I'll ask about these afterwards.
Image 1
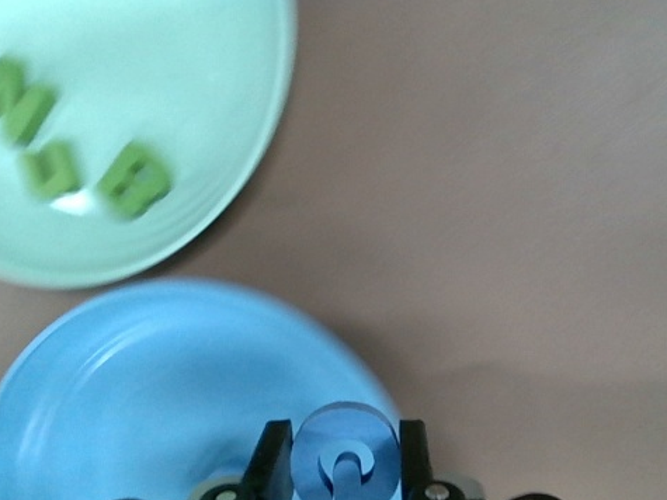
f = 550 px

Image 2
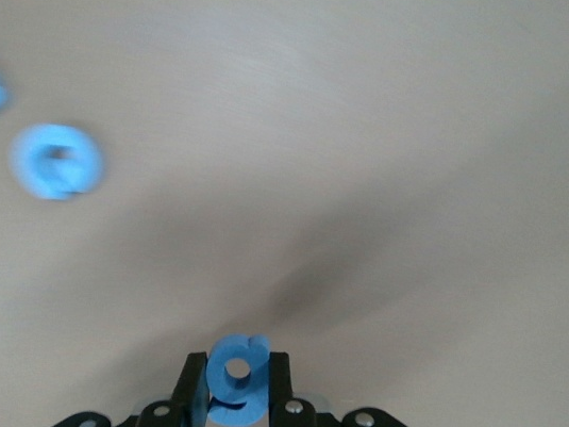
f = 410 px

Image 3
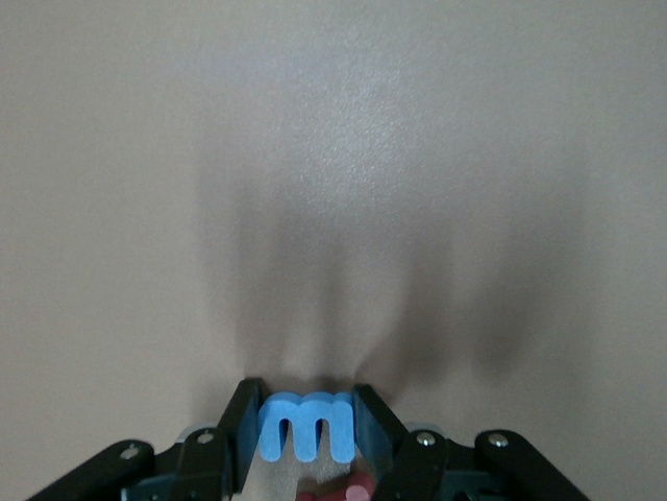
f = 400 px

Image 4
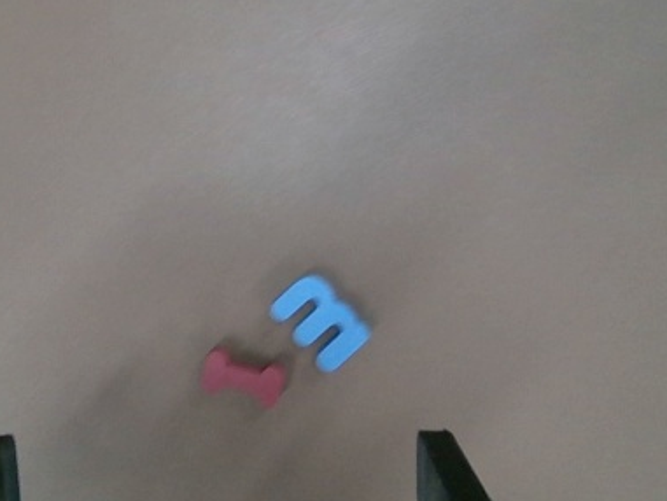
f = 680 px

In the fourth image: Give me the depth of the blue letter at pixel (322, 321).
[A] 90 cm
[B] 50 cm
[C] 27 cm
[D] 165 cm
[C]
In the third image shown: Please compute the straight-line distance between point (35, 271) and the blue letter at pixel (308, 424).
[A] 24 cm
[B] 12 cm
[B]
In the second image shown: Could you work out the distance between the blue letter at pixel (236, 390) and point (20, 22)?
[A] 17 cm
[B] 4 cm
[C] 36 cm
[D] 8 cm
[A]
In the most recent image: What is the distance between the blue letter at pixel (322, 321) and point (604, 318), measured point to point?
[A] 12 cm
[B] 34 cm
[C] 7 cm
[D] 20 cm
[A]
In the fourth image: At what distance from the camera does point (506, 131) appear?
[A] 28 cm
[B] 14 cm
[A]
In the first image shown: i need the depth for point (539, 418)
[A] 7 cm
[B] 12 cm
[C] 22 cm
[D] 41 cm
[C]
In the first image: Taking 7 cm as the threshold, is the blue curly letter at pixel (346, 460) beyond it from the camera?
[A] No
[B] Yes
[B]
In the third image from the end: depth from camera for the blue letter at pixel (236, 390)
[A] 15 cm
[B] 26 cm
[A]
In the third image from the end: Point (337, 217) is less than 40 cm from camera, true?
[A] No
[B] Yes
[B]
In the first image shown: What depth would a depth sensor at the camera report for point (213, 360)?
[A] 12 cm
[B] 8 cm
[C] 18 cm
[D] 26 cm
[D]
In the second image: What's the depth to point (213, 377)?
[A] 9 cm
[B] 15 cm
[B]
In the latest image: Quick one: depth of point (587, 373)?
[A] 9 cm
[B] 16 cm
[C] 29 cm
[C]
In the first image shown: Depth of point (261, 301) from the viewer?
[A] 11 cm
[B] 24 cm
[B]
